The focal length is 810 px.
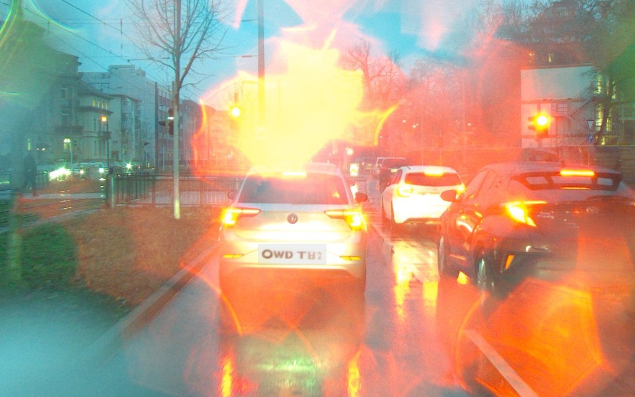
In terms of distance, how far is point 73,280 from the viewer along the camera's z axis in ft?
31.5

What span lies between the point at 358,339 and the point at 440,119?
30.9 feet

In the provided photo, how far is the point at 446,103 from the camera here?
57.1 ft

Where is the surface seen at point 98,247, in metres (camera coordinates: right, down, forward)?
(-3.58, 0.76, 13.32)

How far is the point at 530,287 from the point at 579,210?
2.66 ft

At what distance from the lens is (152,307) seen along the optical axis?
25.5 feet

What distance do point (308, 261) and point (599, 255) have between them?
3044 mm

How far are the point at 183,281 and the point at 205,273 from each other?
74 cm

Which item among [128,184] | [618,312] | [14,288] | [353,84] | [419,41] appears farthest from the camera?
[353,84]

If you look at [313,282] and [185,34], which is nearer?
[313,282]

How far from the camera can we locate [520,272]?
24.6ft

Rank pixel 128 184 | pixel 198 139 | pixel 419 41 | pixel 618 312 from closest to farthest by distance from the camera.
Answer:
pixel 618 312 < pixel 419 41 < pixel 128 184 < pixel 198 139

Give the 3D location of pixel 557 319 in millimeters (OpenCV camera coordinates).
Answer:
(2183, 1052, 7356)

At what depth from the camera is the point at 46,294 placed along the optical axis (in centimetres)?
845

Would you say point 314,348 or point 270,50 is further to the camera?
point 270,50

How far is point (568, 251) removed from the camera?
739cm

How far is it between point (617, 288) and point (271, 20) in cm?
2908

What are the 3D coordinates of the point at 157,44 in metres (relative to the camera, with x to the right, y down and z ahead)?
(-3.52, -3.24, 17.78)

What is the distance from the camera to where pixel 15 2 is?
8.38m

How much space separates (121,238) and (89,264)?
12.4 ft

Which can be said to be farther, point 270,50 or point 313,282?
point 270,50

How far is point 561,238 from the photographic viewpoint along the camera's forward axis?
24.2ft

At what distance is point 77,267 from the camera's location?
10637 millimetres
